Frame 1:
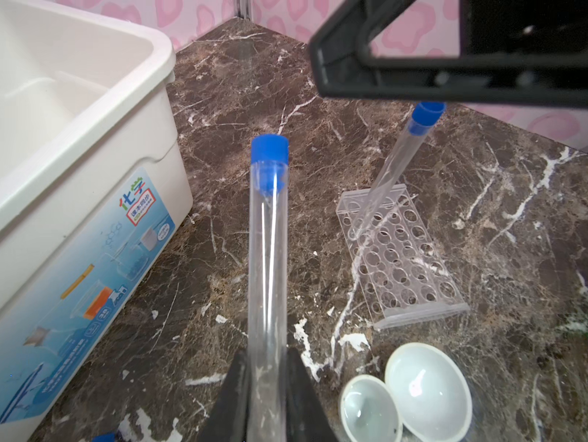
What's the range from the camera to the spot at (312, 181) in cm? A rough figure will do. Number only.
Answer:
34
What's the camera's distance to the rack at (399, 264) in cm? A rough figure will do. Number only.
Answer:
29
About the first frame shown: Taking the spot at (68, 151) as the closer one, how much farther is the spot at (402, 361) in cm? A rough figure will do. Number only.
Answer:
11
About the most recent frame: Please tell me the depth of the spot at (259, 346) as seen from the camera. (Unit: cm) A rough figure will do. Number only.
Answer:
9
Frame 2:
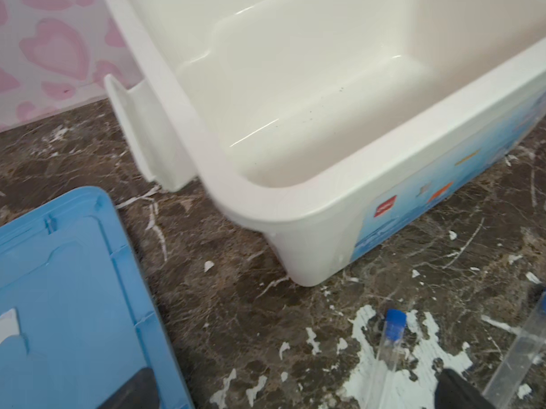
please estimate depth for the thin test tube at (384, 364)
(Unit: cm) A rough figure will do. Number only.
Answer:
22
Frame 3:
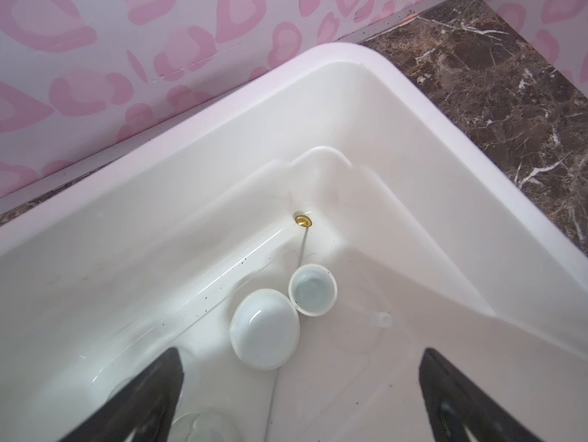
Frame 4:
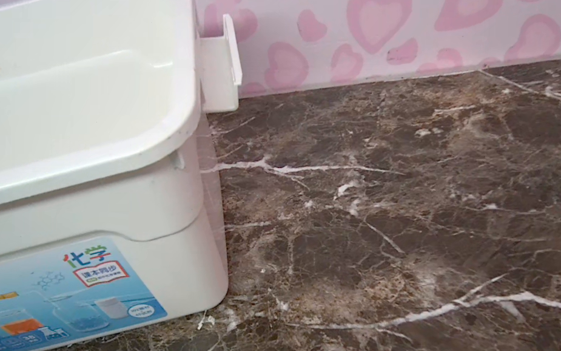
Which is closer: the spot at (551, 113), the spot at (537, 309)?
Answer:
spot at (537, 309)
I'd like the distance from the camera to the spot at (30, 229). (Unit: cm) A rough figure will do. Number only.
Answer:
22
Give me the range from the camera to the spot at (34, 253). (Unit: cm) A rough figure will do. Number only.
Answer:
23
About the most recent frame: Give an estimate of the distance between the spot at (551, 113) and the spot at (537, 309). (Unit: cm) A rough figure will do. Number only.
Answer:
22
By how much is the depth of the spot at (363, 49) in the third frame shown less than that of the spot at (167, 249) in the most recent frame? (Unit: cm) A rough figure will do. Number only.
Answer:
11
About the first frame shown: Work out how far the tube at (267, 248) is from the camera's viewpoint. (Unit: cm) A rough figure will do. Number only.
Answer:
9
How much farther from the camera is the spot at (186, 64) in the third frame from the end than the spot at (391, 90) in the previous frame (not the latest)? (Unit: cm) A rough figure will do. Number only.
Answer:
13
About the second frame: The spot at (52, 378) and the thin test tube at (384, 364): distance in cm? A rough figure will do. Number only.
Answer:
27
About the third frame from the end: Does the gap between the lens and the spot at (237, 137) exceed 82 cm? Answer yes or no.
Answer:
No.
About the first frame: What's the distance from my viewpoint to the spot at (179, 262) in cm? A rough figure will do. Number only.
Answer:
27
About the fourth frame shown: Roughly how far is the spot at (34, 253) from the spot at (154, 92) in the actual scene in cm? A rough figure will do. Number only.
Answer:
21
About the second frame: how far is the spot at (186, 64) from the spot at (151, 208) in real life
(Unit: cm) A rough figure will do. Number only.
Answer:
15
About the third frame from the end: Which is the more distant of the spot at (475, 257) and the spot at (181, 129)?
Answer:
spot at (475, 257)
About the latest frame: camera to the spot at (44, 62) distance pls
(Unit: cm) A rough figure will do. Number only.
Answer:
38
